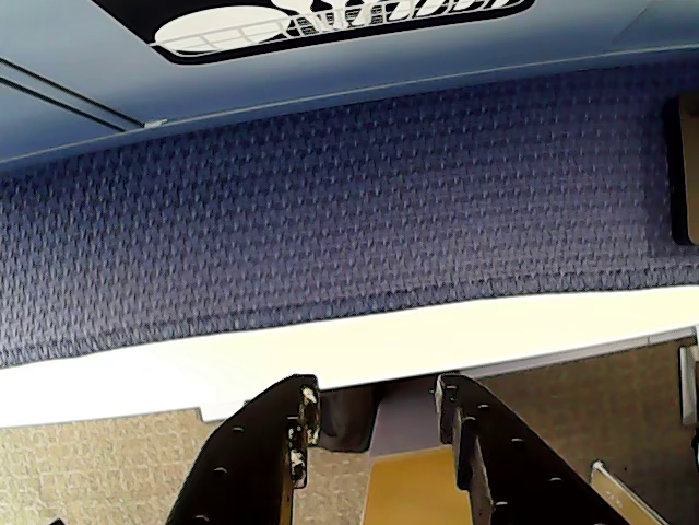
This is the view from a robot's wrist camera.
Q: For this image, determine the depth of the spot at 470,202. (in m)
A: 0.346
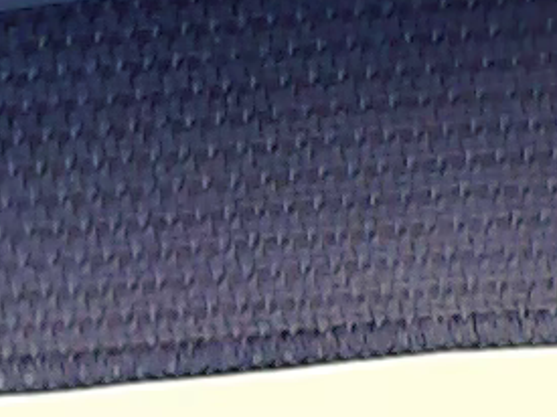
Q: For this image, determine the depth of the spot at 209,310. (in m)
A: 0.344
